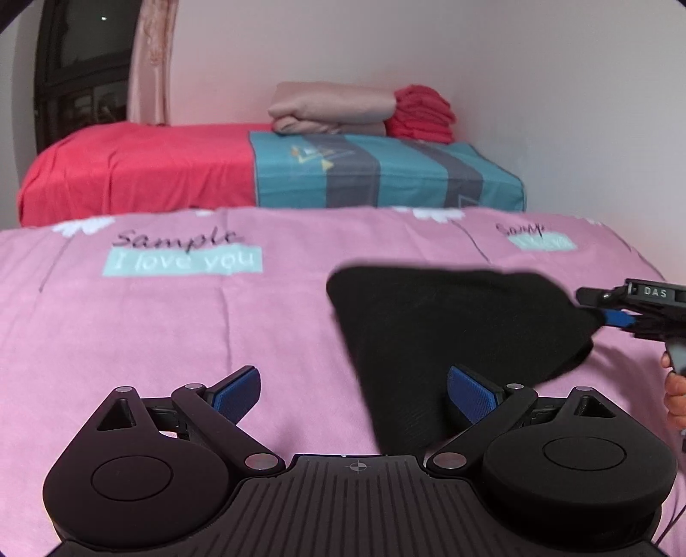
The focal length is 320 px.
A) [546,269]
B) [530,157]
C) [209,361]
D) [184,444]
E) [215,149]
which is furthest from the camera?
[530,157]

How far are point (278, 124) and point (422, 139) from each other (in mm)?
656

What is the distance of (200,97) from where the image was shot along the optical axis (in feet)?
3.576

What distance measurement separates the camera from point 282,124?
3.364ft

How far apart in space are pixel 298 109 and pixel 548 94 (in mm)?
962

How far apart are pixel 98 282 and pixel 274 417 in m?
0.246

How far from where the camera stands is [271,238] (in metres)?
0.388

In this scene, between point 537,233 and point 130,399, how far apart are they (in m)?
0.635

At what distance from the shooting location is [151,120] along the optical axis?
1067mm

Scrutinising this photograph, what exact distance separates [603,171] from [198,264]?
1.147m

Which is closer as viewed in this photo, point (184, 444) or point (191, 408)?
point (184, 444)

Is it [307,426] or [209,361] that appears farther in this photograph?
[209,361]

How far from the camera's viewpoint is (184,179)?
2.330ft

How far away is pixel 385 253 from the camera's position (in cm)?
40.7

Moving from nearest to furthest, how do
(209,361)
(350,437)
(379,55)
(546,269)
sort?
(350,437) < (209,361) < (546,269) < (379,55)

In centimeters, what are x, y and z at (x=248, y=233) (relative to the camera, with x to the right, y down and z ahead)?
(-13.7, -7.3, 38.8)

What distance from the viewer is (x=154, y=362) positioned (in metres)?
0.224

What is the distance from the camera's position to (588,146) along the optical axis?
2.621 feet

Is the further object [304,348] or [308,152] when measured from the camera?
[308,152]

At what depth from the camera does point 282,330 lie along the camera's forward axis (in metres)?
0.287

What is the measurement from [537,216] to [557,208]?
0.521 metres

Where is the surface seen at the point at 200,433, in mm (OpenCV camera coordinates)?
(-42, 38, 72)

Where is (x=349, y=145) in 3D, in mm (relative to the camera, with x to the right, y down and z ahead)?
(-22, -489, 998)
